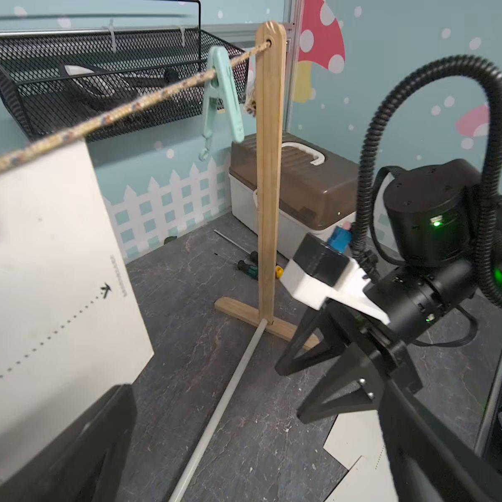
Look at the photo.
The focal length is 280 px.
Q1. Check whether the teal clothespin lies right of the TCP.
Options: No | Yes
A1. No

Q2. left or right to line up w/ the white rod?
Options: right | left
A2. left

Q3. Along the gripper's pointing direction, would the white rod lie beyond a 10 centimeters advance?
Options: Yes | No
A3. Yes

